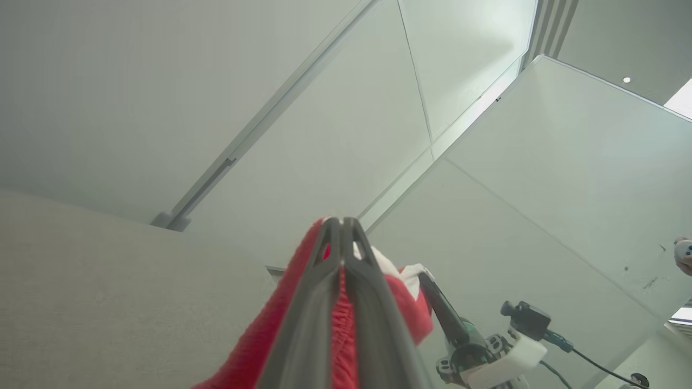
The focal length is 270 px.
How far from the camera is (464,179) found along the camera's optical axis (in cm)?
127.2

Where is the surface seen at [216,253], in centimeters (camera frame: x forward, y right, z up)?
(64.1, -31.1, -11.5)

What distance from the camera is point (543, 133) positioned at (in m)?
1.172

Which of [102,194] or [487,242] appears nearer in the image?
[102,194]

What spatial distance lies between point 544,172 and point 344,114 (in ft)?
2.918

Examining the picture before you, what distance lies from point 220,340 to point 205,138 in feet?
1.846

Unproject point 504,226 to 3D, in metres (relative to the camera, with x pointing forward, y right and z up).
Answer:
(1.127, 0.679, -0.085)

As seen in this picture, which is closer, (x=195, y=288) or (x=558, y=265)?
(x=195, y=288)

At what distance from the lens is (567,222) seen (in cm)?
103.0

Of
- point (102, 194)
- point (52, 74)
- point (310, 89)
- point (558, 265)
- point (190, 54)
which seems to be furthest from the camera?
point (558, 265)

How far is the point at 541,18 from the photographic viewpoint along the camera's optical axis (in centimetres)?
124.3

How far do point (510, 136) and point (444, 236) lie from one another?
1.863ft

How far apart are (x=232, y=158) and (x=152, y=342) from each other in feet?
2.050

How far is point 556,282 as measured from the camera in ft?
3.222

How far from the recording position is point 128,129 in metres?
0.622

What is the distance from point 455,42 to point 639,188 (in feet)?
3.006

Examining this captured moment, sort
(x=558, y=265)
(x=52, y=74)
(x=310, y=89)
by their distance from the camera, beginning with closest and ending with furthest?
(x=52, y=74) < (x=310, y=89) < (x=558, y=265)

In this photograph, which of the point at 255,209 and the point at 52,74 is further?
the point at 255,209

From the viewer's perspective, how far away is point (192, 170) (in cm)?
79.4

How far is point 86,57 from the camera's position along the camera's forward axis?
0.493 meters

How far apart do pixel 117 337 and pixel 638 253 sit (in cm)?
146.4

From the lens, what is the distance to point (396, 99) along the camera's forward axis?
1152 mm

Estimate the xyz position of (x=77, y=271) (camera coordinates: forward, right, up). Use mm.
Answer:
(332, -349, -86)
